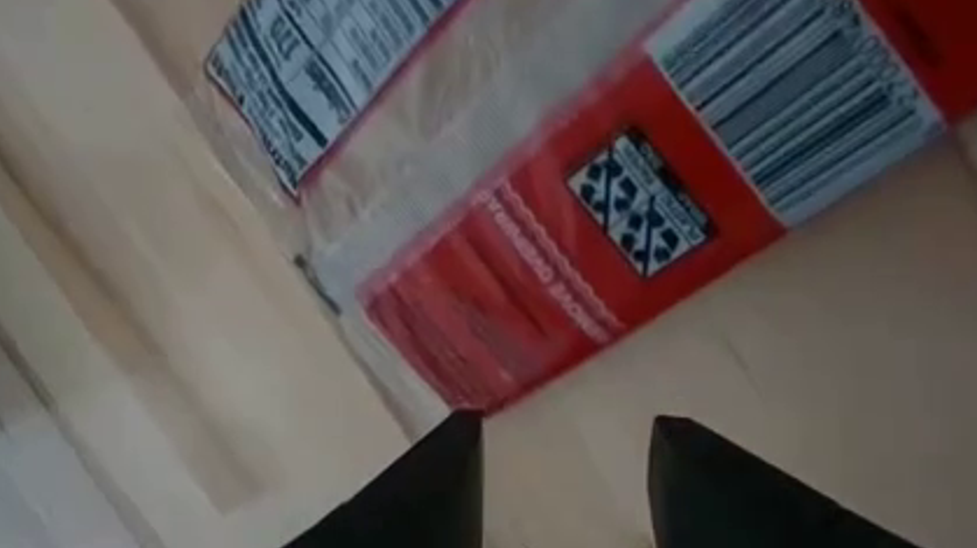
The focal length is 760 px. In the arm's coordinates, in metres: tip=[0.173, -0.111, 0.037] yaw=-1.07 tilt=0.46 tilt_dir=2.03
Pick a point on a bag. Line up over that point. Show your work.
Bag: at (691, 117)
Spot straight below the gripper: (673, 341)
Error right in the picture ≈ 0.002 m
Error up in the picture ≈ 0.045 m
Picture right, in the arm's axes = (cos(yaw), sin(yaw)) = (cos(-1.07), sin(-1.07)) = (0.480, -0.877)
Picture up, in the arm's axes = (-sin(yaw), cos(yaw)) = (0.877, 0.480)
Move = error right * picture right + error up * picture up = 0.002 * (0.480, -0.877) + 0.045 * (0.877, 0.480) = (0.040, 0.020) m
Target = tip + move = (0.173, -0.111) + (0.040, 0.020) = (0.213, -0.091) m
Distance to move = sqrt(0.040^2 + 0.020^2) = 0.045 m
Lined up before moving (within 0.02 m)? 0.045 >= 0.02, so no
